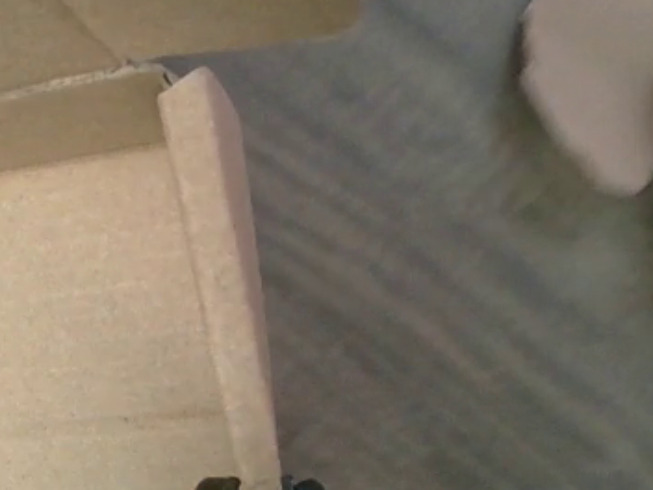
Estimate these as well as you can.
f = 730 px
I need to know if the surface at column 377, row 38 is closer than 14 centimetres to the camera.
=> no
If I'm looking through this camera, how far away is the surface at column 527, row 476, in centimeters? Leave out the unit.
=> 20.3
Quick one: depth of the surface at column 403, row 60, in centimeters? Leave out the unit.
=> 23.9
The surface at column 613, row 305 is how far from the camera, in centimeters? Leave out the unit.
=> 22.0
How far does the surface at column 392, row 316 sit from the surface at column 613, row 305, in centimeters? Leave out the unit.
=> 6.5
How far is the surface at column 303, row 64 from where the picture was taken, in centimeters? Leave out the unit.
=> 23.6
